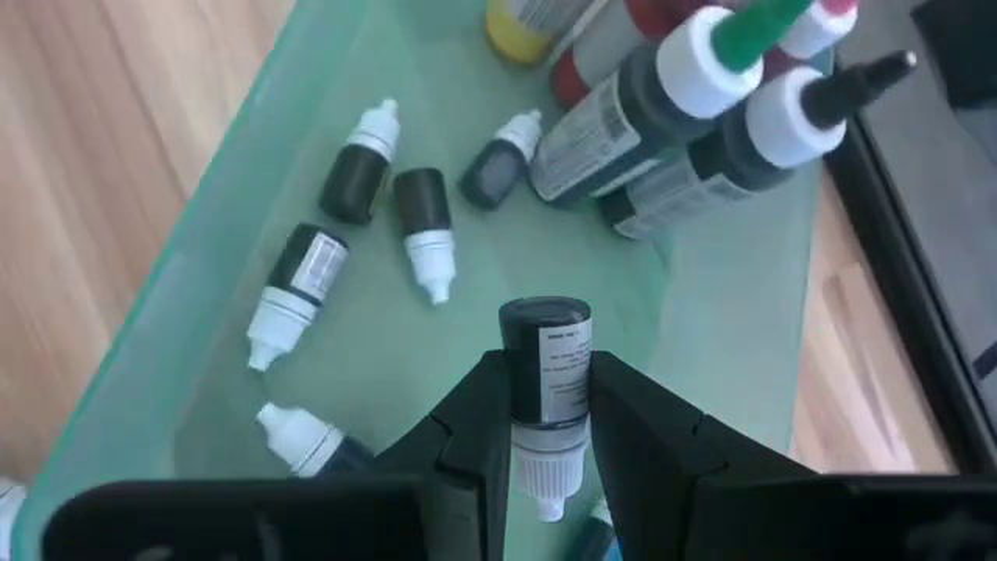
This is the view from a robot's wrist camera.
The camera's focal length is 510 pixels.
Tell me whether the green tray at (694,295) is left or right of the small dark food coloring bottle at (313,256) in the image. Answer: Right
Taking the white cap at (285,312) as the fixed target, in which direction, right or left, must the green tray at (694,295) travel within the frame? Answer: Left
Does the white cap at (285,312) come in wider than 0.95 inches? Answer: Nope
